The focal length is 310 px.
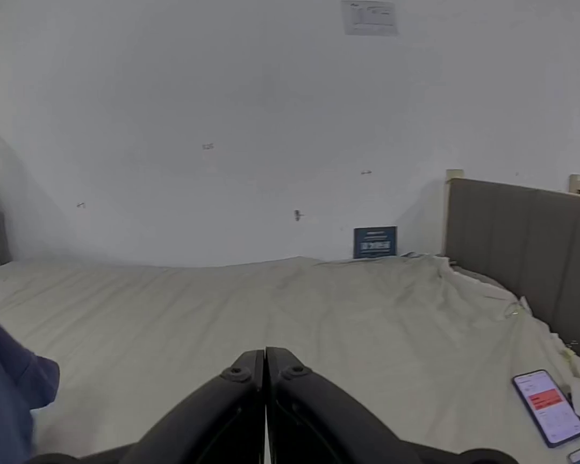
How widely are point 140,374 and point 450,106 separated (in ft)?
4.435

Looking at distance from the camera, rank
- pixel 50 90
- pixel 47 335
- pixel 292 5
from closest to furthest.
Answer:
1. pixel 47 335
2. pixel 292 5
3. pixel 50 90

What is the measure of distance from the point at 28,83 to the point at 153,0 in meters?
0.792

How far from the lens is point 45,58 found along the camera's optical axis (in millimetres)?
1019

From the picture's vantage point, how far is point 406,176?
3.745 feet

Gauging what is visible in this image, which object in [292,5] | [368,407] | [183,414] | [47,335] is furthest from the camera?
[292,5]

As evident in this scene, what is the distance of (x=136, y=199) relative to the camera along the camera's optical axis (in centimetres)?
117.1

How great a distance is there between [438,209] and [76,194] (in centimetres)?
159.8

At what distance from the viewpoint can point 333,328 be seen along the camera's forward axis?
664mm

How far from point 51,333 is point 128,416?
0.386 metres

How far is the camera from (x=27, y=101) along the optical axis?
106.5cm

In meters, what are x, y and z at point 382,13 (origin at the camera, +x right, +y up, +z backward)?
(0.389, 0.873, -0.993)

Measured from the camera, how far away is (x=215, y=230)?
119.4 cm

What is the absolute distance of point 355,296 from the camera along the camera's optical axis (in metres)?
0.817

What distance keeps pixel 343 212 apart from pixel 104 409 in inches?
39.76

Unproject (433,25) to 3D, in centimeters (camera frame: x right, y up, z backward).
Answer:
(61.5, 85.0, -99.3)

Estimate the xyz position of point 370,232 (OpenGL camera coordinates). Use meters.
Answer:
(0.321, -0.003, -1.191)

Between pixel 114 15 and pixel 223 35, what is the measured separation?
561mm

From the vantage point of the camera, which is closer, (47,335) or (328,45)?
(47,335)

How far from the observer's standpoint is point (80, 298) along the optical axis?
2.611 feet

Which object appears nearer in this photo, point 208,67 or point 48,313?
point 48,313

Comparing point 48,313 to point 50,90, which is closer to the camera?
point 48,313

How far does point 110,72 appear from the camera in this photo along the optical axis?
105.0 centimetres
